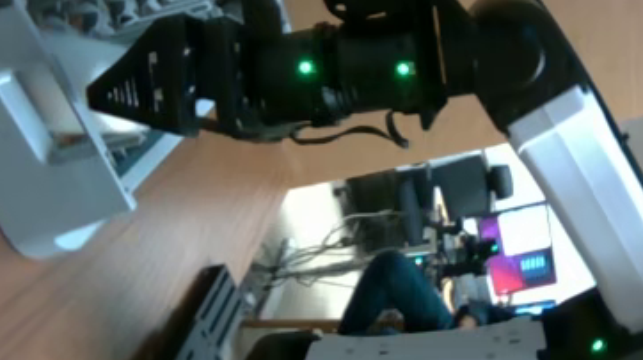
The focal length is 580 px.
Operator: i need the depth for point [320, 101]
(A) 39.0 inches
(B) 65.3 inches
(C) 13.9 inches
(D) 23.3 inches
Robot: (C) 13.9 inches
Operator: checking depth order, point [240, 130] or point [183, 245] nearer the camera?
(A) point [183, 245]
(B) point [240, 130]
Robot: (B) point [240, 130]
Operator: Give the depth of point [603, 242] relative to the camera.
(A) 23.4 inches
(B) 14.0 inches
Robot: (B) 14.0 inches
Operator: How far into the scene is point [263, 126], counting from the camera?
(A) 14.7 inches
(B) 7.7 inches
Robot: (A) 14.7 inches
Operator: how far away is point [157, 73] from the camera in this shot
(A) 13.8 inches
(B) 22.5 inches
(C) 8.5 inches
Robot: (A) 13.8 inches
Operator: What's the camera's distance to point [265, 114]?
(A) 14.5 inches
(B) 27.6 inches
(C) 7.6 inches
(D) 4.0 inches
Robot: (A) 14.5 inches
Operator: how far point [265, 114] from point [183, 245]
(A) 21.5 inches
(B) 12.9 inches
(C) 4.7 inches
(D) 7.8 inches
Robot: (B) 12.9 inches
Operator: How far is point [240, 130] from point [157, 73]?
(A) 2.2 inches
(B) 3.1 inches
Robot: (A) 2.2 inches
